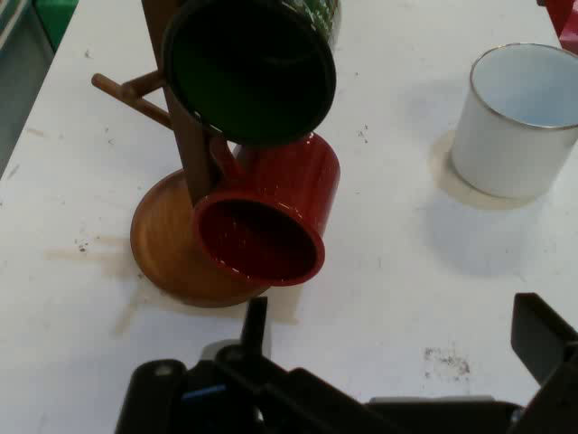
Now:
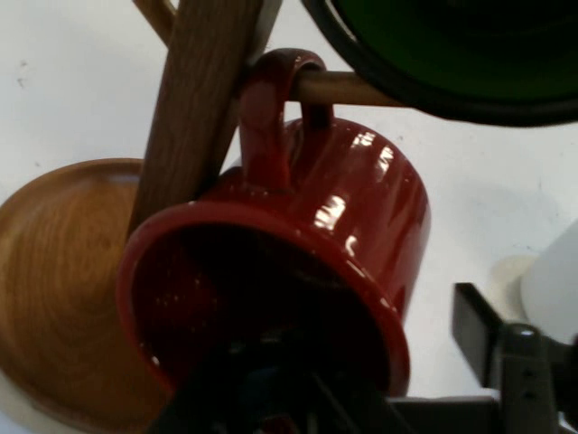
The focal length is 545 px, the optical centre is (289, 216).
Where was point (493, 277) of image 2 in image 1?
[434, 151]
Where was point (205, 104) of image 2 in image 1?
[198, 150]
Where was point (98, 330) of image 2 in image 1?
[200, 262]
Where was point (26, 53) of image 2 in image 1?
[105, 122]
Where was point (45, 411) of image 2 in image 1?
[190, 305]
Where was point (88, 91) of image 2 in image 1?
[147, 131]
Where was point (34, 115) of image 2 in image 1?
[125, 159]
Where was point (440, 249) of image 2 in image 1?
[393, 147]
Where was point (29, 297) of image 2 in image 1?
[162, 258]
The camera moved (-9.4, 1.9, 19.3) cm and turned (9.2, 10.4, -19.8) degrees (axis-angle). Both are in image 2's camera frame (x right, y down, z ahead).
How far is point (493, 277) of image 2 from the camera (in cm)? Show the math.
Match in image 1: (434, 151)
Lens distortion: small
With the camera's turn undone = (434, 151) rotated by (-9.2, -10.4, 19.8) degrees = (332, 273)
Parallax in x = 332 - 493 = -161 px
Pixels from centre = 332 - 289 = 43 px
Depth = (focal length · move right - pixels from centre · move ahead) / parallax = (545 · (-9.4) - 43 · 19.3) / (-161) = (-5123 - 829.9) / (-161) = -5952.9 / (-161) = 37.0 cm
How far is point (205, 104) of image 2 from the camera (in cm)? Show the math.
Match in image 1: (198, 150)
Lens distortion: small
With the camera's turn undone = (198, 150) rotated by (-9.2, -10.4, 19.8) degrees = (110, 190)
Parallax in x = 110 - 205 = -95 px
Pixels from centre = 110 - 289 = -179 px
Depth = (focal length · move right - pixels from centre · move ahead) / parallax = (545 · (-9.4) - (-179) · 19.3) / (-95) = (-5123 - (-3454.7)) / (-95) = -1668.3 / (-95) = 17.6 cm
